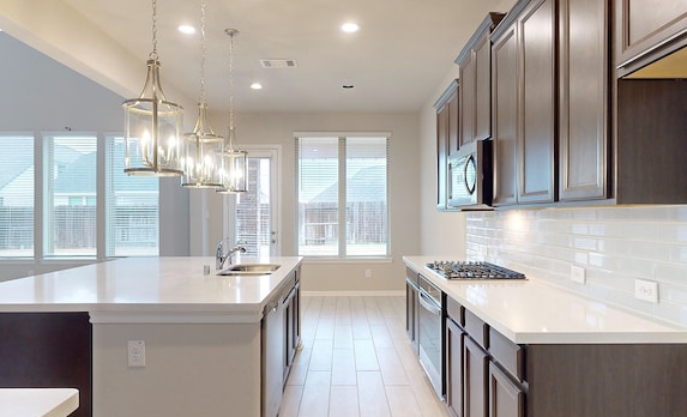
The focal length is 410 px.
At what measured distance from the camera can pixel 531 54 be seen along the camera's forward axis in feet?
6.42

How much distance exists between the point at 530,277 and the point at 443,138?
1486mm

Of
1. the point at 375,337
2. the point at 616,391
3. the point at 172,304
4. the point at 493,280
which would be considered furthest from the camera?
the point at 375,337

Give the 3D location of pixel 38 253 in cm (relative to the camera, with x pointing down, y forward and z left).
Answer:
(72, 663, 490)

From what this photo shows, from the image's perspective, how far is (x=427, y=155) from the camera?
5.98 m

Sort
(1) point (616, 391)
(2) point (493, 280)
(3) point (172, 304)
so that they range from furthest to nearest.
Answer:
1. (2) point (493, 280)
2. (3) point (172, 304)
3. (1) point (616, 391)

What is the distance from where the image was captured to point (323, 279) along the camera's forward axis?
659 cm

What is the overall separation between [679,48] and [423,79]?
4077 mm

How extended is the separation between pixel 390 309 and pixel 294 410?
300 cm

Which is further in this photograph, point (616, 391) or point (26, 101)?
point (26, 101)

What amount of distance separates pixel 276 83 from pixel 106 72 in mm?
1907

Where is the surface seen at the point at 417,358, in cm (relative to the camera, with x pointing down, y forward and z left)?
(136, 368, -67)

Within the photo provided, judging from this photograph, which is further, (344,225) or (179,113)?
(344,225)

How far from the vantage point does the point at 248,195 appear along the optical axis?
21.7 feet

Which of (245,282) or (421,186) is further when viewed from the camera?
(421,186)

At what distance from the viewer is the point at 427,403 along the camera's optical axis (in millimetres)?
2882

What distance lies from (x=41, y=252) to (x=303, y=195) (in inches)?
170

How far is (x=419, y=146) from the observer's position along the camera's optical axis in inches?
260

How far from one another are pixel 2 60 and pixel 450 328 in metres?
8.03

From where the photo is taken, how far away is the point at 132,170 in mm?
2089

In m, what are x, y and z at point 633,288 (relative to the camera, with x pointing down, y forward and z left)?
(0.33, 1.69, -1.20)

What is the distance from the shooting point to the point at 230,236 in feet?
21.6

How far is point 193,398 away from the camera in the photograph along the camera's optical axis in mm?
2018
